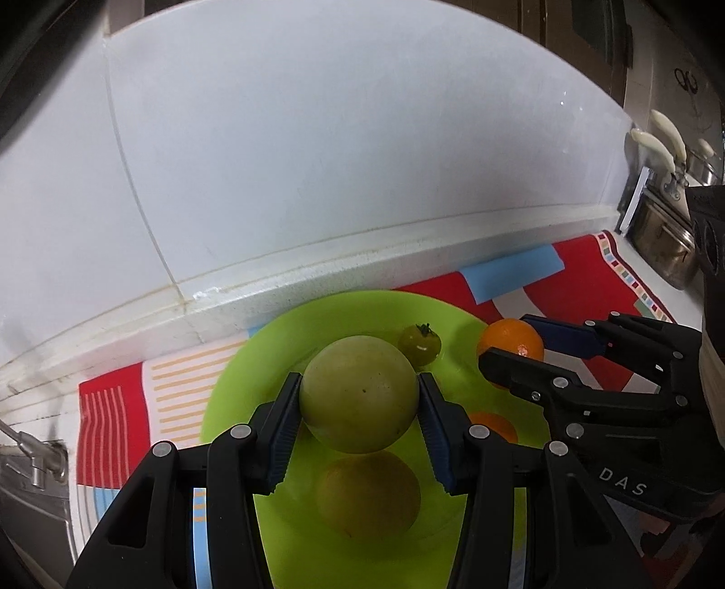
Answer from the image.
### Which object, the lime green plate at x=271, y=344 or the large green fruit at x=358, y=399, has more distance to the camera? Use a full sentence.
Comparing how far the lime green plate at x=271, y=344 and the large green fruit at x=358, y=399 are from the camera, the farther is the lime green plate.

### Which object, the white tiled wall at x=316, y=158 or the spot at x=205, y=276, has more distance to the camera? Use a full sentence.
Comparing how far the white tiled wall at x=316, y=158 and the spot at x=205, y=276 are from the camera, the farther is the spot at x=205, y=276.

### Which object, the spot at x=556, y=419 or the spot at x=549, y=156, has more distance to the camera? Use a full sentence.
Comparing how far the spot at x=556, y=419 and the spot at x=549, y=156 are from the camera, the farther is the spot at x=549, y=156.

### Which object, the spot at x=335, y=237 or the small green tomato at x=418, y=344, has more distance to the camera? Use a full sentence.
Comparing how far the spot at x=335, y=237 and the small green tomato at x=418, y=344 are from the camera, the farther is the spot at x=335, y=237.

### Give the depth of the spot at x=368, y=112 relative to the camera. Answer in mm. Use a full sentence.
Measured from the camera, the spot at x=368, y=112 is 143 mm away.

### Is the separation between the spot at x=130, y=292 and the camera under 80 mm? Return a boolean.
false

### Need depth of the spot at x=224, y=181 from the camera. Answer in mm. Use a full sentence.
Seen from the camera, the spot at x=224, y=181 lies at a depth of 141 mm.

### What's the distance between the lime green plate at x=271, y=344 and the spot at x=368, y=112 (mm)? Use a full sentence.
The spot at x=368, y=112 lies at a distance from the lime green plate at x=271, y=344 of about 167 mm.

